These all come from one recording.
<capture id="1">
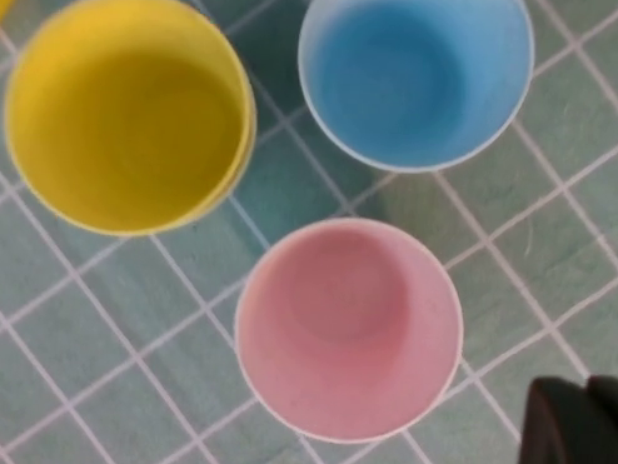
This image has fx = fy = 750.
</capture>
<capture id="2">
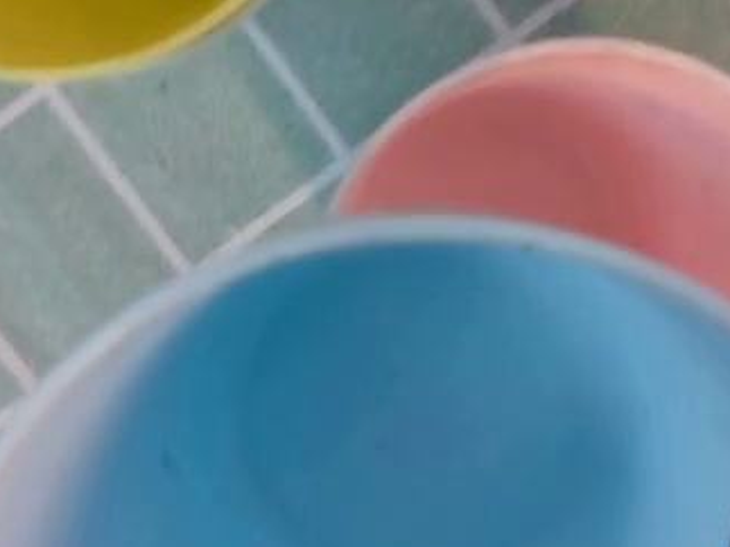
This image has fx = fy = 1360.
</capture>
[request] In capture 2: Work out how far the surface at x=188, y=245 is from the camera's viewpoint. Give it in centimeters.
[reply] About 26.3 cm.
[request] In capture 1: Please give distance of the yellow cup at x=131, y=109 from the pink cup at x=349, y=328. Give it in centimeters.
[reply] About 13.0 cm.
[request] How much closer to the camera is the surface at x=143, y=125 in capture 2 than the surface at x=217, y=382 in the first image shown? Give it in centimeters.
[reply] 7.1 cm.
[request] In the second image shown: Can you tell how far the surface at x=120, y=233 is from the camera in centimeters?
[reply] About 26.2 cm.
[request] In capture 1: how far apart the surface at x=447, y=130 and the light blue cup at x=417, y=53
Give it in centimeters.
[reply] About 3.6 cm.
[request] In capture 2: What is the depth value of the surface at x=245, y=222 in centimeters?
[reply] About 26.3 cm.
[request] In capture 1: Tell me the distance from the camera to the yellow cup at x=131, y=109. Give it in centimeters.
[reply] About 30.8 cm.
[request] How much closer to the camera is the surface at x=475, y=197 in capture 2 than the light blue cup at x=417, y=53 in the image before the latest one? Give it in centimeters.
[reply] 6.1 cm.
